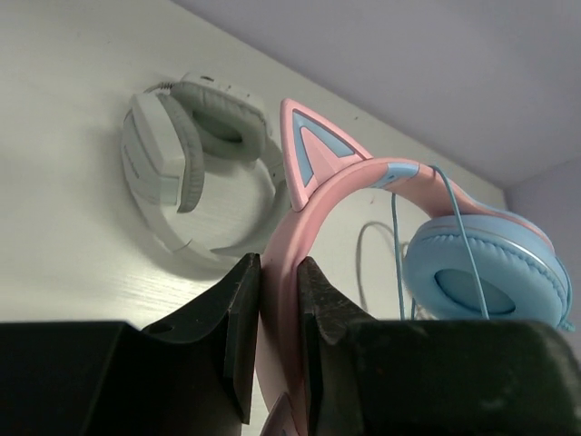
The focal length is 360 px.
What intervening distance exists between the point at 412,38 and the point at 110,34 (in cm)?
41.2

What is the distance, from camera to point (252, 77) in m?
0.520

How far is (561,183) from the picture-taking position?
0.772 metres

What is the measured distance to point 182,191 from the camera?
0.316 meters

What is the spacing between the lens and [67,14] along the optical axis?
39.1cm

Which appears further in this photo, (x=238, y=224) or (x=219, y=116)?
(x=238, y=224)

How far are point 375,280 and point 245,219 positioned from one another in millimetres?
214

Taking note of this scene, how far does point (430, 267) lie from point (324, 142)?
0.100m

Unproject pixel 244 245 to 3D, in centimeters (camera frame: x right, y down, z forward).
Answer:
(-5.1, 2.4, 37.3)

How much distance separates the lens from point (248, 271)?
0.123 meters

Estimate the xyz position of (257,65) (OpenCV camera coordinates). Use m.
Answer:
(-0.054, -0.237, 0.535)

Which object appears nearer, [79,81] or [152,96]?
[152,96]

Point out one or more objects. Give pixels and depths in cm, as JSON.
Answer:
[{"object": "blue cup", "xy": [481, 272], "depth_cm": 18.9}, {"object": "pink headband", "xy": [313, 222], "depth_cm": 14.5}]

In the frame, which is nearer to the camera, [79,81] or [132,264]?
[132,264]

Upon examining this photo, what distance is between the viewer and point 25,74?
1.130ft

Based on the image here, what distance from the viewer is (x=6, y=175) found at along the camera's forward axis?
30.5 cm

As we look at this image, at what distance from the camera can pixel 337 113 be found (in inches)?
23.74

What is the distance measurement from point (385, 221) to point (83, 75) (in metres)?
0.449
